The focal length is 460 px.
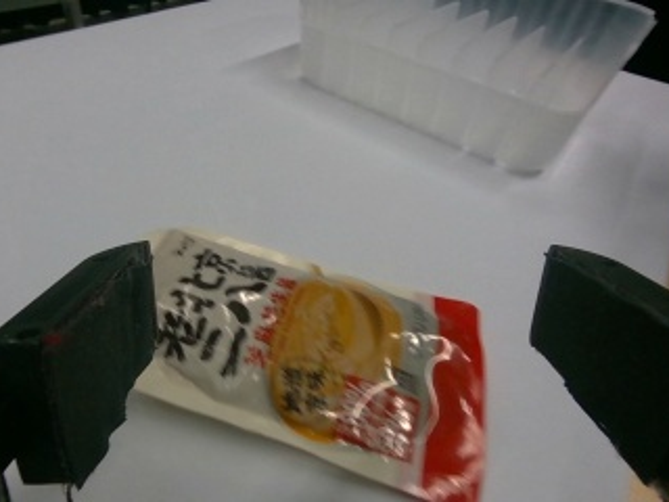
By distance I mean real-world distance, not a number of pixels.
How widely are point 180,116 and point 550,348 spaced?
0.982 feet

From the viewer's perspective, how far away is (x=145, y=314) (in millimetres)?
86

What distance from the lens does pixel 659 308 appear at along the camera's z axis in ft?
0.237

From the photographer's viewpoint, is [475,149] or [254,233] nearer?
[254,233]

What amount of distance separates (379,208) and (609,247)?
0.139 meters

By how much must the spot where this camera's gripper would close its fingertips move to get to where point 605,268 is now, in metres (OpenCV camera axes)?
(0.048, -0.004, -0.028)

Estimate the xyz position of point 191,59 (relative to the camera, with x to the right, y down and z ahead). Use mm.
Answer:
(-128, -170, 395)

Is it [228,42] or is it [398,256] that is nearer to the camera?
[398,256]

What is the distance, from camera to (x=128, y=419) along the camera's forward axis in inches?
6.32

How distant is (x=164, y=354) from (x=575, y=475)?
161 millimetres

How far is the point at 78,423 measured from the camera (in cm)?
6.4

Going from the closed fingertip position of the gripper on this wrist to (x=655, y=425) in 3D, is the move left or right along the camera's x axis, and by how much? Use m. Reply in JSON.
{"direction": "right", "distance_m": 0.046}

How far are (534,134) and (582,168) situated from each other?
0.072 meters

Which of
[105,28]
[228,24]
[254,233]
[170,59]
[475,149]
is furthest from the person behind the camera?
[228,24]

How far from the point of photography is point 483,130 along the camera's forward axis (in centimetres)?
31.7

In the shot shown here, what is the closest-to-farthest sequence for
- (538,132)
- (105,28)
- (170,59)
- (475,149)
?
(538,132) < (475,149) < (170,59) < (105,28)

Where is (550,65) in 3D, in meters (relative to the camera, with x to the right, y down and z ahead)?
(0.129, -0.111, 0.281)

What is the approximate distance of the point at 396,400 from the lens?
6.71 inches

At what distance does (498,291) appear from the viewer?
0.786 ft

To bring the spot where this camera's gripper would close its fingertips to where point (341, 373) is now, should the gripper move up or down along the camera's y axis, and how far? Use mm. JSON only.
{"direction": "down", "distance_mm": 38}

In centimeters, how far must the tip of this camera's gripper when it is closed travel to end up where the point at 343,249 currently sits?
13.0

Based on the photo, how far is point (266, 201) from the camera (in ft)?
0.868

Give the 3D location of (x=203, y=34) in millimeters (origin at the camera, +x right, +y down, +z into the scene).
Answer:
(-130, -214, 439)

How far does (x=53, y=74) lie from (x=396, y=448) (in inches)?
14.48

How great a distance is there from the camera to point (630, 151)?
379 mm

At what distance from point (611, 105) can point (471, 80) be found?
223 millimetres

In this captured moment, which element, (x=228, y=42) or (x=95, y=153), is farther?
(x=228, y=42)
